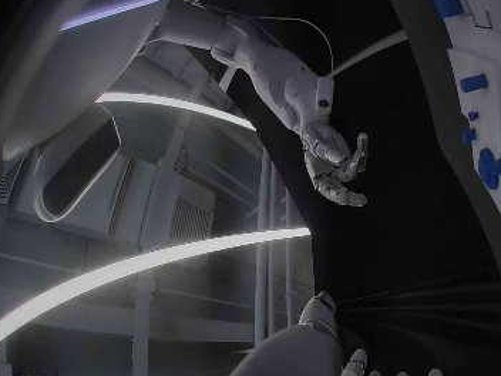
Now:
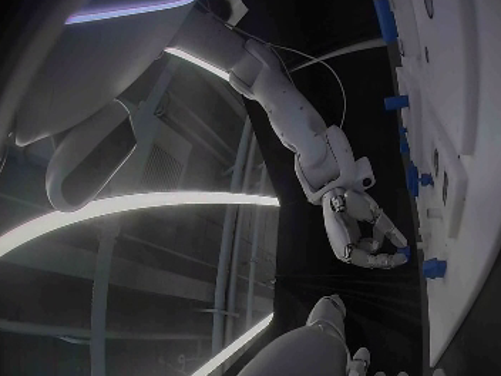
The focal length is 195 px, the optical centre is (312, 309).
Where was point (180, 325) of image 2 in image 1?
[223, 370]
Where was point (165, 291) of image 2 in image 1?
[206, 338]
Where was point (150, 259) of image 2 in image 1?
[187, 309]
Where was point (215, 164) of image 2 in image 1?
[240, 208]
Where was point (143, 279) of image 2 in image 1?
[182, 330]
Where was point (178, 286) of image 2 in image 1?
[218, 332]
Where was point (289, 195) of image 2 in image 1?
[320, 220]
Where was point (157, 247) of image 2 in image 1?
[193, 296]
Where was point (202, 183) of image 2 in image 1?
[230, 227]
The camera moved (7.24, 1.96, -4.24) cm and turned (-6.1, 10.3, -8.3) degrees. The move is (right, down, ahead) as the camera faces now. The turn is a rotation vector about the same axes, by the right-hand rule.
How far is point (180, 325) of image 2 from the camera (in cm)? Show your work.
Match in image 1: (223, 370)
Lens distortion: too large to triangulate
Depth ≈ 184.3 cm
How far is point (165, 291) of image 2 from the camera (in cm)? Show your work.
Match in image 1: (206, 338)
Lens distortion: too large to triangulate
Depth ≈ 161.7 cm
